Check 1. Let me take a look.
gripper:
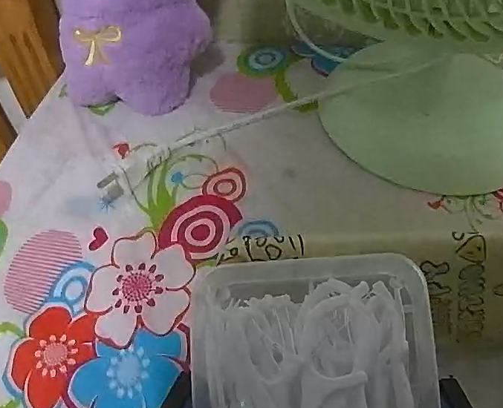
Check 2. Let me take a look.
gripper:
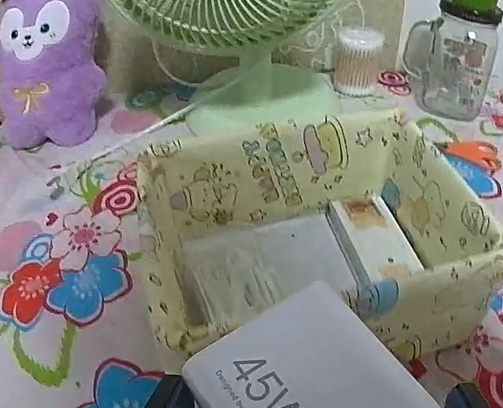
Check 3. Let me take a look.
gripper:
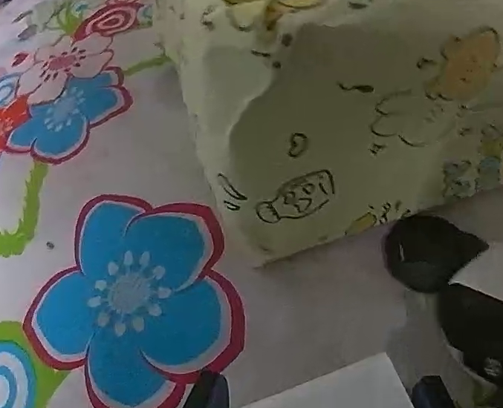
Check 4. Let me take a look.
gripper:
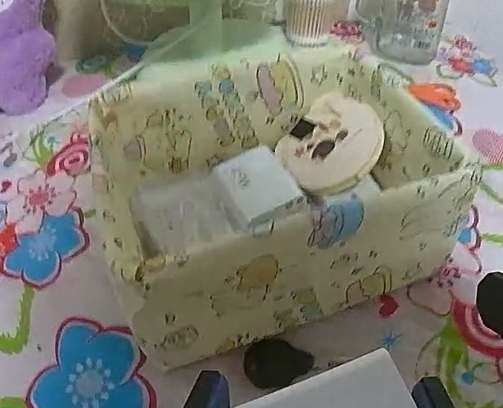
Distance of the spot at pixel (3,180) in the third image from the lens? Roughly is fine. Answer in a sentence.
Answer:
The depth is 21 centimeters.
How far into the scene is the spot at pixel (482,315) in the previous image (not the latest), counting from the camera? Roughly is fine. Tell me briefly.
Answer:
Somewhere near 10 centimeters.
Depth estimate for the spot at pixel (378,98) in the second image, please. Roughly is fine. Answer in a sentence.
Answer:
That's 54 centimeters.
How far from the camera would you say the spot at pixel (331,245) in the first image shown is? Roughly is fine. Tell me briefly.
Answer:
Somewhere near 15 centimeters.
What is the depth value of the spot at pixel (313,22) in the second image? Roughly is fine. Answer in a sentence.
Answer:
The camera is 36 centimeters from the spot at pixel (313,22) in the second image.
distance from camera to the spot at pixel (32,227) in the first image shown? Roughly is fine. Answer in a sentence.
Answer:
It's roughly 30 centimeters from the lens.
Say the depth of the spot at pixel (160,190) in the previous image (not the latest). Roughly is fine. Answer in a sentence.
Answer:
It's 19 centimeters away.
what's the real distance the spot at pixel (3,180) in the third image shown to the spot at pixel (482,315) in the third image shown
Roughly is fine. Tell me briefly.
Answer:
Looks like 22 centimeters.
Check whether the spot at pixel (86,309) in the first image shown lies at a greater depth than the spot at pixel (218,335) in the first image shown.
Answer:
Yes
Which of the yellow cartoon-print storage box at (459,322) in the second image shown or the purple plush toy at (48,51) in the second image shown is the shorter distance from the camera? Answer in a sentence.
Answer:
That's the yellow cartoon-print storage box.
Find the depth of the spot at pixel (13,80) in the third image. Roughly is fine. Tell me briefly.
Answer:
Around 27 centimeters.
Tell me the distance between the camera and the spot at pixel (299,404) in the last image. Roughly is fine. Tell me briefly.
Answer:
Roughly 10 centimeters from the viewpoint.
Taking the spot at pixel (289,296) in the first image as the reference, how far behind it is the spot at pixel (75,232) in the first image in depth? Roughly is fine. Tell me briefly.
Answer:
Close to 18 centimeters.
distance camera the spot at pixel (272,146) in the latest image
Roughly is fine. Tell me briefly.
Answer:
Around 35 centimeters.
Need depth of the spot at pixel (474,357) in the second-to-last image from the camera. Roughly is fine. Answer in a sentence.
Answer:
It's roughly 9 centimeters from the lens.
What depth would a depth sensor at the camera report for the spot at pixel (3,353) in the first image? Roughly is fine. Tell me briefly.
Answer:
About 24 centimeters from the camera.
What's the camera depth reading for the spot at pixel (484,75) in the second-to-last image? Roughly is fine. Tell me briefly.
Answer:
11 centimeters or so.
